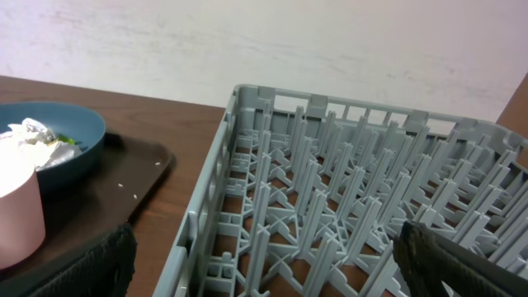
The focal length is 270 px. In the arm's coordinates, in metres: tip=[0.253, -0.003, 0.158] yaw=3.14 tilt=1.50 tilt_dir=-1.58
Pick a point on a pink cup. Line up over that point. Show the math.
Pink cup: pixel (22, 230)
Spot straight below the gripper: below the image
Error right in the image ≈ -0.197 m
Error up in the image ≈ 0.101 m
Image right, in the arm's axes = (cos(yaw), sin(yaw)) = (cos(3.14), sin(3.14)) = (-1.000, 0.002)
Image up, in the arm's axes = (-sin(yaw), cos(yaw)) = (-0.002, -1.000)
Move = error right * image right + error up * image up = -0.197 * (-1.000, 0.002) + 0.101 * (-0.002, -1.000) = (0.197, -0.101) m
New position = tip + move = (0.253, -0.003) + (0.197, -0.101) = (0.450, -0.104) m
Distance to move = sqrt(0.197^2 + (-0.101)^2) = 0.221 m
Lined up before the move (within 0.02 m)? 0.221 >= 0.02, so no
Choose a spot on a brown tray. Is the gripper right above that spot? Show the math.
Brown tray: pixel (94, 205)
Spot straight below the gripper: below the image
Error right in the image ≈ -0.182 m
Error up in the image ≈ 0.174 m
Image right, in the arm's axes = (cos(yaw), sin(yaw)) = (cos(3.14), sin(3.14)) = (-1.000, 0.002)
Image up, in the arm's axes = (-sin(yaw), cos(yaw)) = (-0.002, -1.000)
Move = error right * image right + error up * image up = -0.182 * (-1.000, 0.002) + 0.174 * (-0.002, -1.000) = (0.182, -0.174) m
New position = tip + move = (0.253, -0.003) + (0.182, -0.174) = (0.435, -0.177) m
Distance to move = sqrt(0.182^2 + (-0.174)^2) = 0.252 m
Lined up (within 0.02 m)? 0.252 >= 0.02, so no
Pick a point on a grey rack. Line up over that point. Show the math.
Grey rack: pixel (307, 174)
Spot straight below the gripper: below the image
Error right in the image ≈ 0.060 m
Error up in the image ≈ 0.180 m
Image right, in the arm's axes = (cos(yaw), sin(yaw)) = (cos(3.14), sin(3.14)) = (-1.000, 0.002)
Image up, in the arm's axes = (-sin(yaw), cos(yaw)) = (-0.002, -1.000)
Move = error right * image right + error up * image up = 0.060 * (-1.000, 0.002) + 0.180 * (-0.002, -1.000) = (-0.060, -0.180) m
New position = tip + move = (0.253, -0.003) + (-0.060, -0.180) = (0.193, -0.183) m
Distance to move = sqrt((-0.060)^2 + (-0.180)^2) = 0.190 m
Lined up before the move (within 0.02 m)? 0.190 >= 0.02, so no
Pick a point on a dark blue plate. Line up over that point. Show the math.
Dark blue plate: pixel (76, 122)
Spot straight below the gripper: below the image
Error right in the image ≈ -0.275 m
Error up in the image ≈ 0.309 m
Image right, in the arm's axes = (cos(yaw), sin(yaw)) = (cos(3.14), sin(3.14)) = (-1.000, 0.002)
Image up, in the arm's axes = (-sin(yaw), cos(yaw)) = (-0.002, -1.000)
Move = error right * image right + error up * image up = -0.275 * (-1.000, 0.002) + 0.309 * (-0.002, -1.000) = (0.274, -0.310) m
New position = tip + move = (0.253, -0.003) + (0.274, -0.310) = (0.527, -0.313) m
Distance to move = sqrt(0.274^2 + (-0.310)^2) = 0.414 m
Lined up before the move (within 0.02 m)? 0.414 >= 0.02, so no
